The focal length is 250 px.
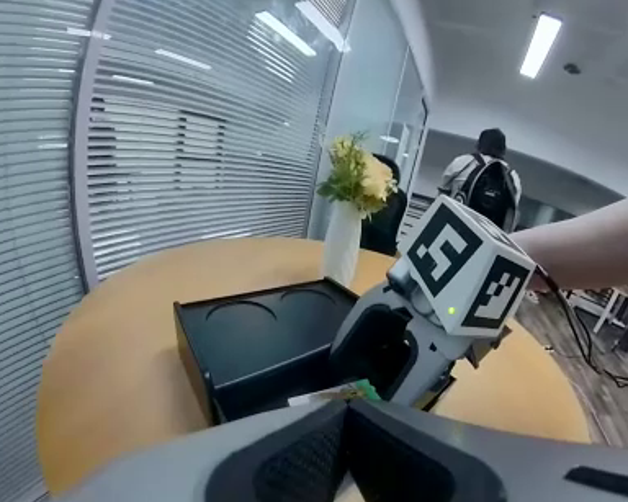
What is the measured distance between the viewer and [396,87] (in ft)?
6.136

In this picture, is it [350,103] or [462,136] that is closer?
[350,103]

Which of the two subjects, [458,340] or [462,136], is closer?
[458,340]

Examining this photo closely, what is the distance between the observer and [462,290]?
13.4cm

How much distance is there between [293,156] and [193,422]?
3.682ft

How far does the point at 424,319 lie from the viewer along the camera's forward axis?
0.181m

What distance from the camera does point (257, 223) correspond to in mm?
1082

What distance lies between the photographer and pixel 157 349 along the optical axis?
30.1cm

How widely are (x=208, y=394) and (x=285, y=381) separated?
77mm

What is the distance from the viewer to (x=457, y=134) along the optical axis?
126.29 inches

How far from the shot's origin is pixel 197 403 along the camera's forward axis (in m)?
0.233

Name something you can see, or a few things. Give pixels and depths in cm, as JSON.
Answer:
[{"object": "person", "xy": [483, 174], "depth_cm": 108.3}]

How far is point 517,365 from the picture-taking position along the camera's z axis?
0.345 metres

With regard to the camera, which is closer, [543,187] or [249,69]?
[249,69]

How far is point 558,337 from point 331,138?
2958 millimetres

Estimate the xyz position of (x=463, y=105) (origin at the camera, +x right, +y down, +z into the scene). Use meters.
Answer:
(2.123, -2.224, 3.025)

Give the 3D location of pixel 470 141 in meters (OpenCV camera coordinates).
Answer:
(2.398, -1.804, 3.322)

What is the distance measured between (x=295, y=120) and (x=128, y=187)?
29.56 inches
